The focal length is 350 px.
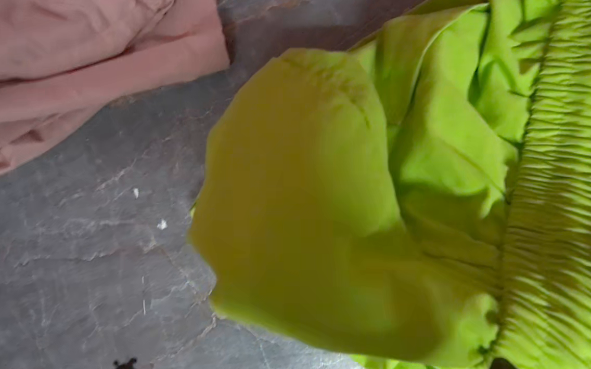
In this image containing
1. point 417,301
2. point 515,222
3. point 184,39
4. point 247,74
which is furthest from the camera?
point 247,74

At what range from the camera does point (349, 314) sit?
13.7 centimetres

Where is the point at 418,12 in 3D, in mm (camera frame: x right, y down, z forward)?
(79, -104, 221)

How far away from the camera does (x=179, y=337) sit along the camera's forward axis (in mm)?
257

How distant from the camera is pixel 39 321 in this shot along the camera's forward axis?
0.870ft

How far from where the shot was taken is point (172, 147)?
25.9 centimetres

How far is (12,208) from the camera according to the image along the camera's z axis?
0.268 m

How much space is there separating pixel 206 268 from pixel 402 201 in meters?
0.150

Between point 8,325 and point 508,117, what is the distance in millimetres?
360

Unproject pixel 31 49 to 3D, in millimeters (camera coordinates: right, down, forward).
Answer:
(-159, -77, 219)

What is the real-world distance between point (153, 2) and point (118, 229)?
0.148 meters

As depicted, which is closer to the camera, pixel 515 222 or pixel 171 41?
pixel 515 222

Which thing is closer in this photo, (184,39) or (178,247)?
(184,39)

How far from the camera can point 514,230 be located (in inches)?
6.25

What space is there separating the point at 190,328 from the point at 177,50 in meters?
0.180

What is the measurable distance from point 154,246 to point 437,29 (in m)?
0.226

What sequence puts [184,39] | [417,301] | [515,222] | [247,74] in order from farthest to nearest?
[247,74] > [184,39] > [515,222] > [417,301]

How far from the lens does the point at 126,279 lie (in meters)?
0.261

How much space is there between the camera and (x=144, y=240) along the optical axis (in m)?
0.260

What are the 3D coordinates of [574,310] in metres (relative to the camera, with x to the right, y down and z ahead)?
(0.108, 0.045, 0.131)

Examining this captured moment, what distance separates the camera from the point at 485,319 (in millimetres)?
136

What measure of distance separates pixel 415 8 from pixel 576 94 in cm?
10.4
